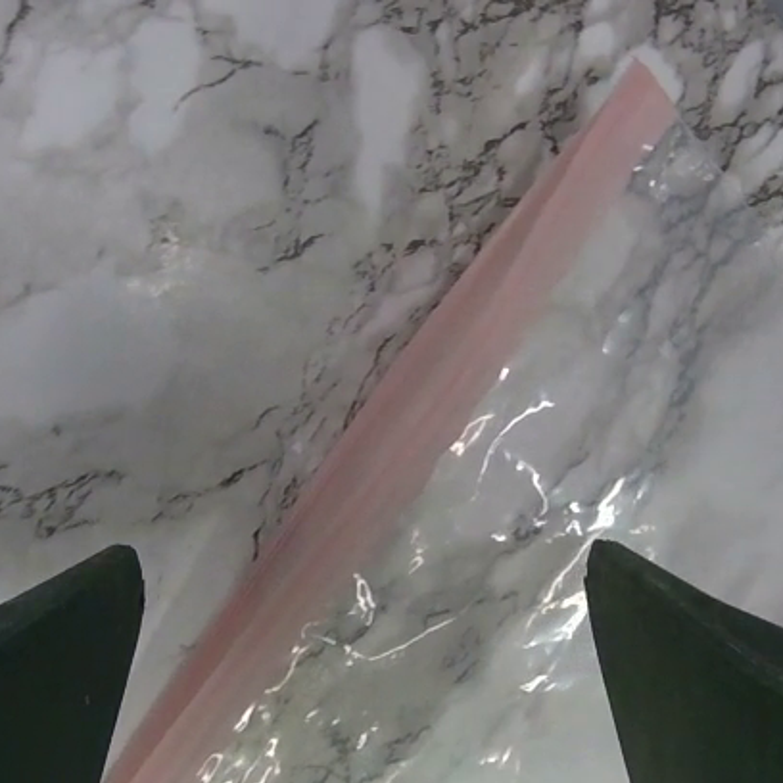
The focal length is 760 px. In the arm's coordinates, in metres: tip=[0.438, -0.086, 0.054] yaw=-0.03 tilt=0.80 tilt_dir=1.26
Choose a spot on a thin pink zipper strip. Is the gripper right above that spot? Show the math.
Thin pink zipper strip: pixel (415, 413)
Going straight down, the gripper lands at: (324, 528)
Offset right in the picture: about 0.023 m
Offset up in the picture: about 0.028 m
Picture right, in the arm's axes = (cos(yaw), sin(yaw)) = (cos(-0.03), sin(-0.03)) = (1.000, -0.030)
Picture up, in the arm's axes = (-sin(yaw), cos(yaw)) = (0.030, 1.000)
Move = offset right * picture right + offset up * picture up = 0.023 * (1.000, -0.030) + 0.028 * (0.030, 1.000) = (0.024, 0.027) m
New position = tip + move = (0.438, -0.086) + (0.024, 0.027) = (0.462, -0.059) m
Distance to move = sqrt(0.024^2 + 0.027^2) = 0.036 m
Lined up (within 0.02 m)? 0.036 >= 0.02, so no
